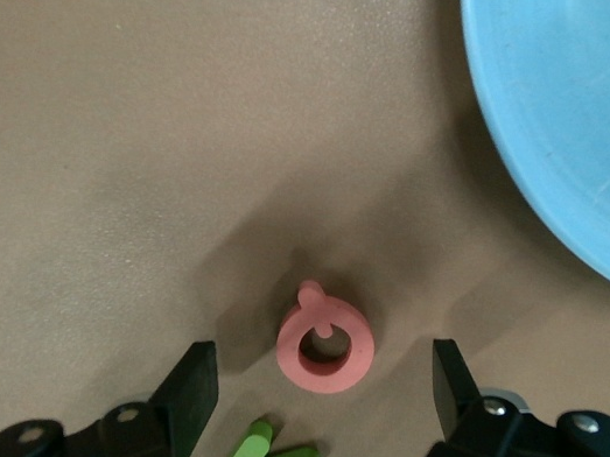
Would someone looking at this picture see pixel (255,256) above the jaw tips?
Yes.

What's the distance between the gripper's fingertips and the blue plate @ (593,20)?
Something like 0.143 m.

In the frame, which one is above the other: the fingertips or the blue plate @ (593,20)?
In the frame, the blue plate @ (593,20) is above the fingertips.

